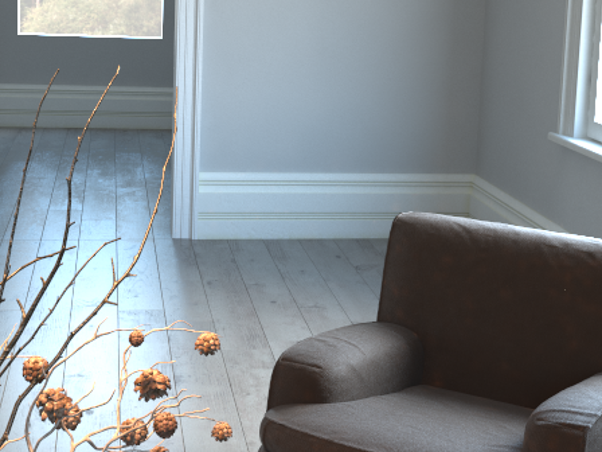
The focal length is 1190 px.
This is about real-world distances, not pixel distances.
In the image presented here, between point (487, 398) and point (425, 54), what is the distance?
352cm

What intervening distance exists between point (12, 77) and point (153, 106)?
3.86ft

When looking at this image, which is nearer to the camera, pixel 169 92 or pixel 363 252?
pixel 363 252

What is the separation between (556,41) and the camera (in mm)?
5344

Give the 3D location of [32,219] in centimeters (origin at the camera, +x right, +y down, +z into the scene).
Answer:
(-147, -4, 671)

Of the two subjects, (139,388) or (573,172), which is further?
(573,172)

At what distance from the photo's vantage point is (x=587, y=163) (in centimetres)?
501

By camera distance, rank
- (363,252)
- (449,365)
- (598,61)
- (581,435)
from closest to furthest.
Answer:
(581,435) < (449,365) < (598,61) < (363,252)

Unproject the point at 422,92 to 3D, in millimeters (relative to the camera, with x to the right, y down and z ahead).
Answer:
(663, -728, 6437)

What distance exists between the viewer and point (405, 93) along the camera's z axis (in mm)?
6427

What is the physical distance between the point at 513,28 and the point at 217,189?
177 cm

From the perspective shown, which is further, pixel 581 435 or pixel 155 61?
pixel 155 61

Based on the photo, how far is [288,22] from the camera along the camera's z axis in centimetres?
624

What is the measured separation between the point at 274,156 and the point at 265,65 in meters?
0.49

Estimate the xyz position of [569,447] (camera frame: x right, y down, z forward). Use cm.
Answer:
(57, 47, 253)

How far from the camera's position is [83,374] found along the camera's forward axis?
4340 millimetres

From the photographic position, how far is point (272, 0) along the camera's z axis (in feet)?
20.4

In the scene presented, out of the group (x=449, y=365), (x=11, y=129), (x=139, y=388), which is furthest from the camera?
(x=11, y=129)

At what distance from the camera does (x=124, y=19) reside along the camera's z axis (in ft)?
40.5

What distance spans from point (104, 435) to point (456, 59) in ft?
11.0

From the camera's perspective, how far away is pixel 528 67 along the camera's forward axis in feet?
18.8

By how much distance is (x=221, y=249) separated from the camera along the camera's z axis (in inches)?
243

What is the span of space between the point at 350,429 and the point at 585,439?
526 millimetres
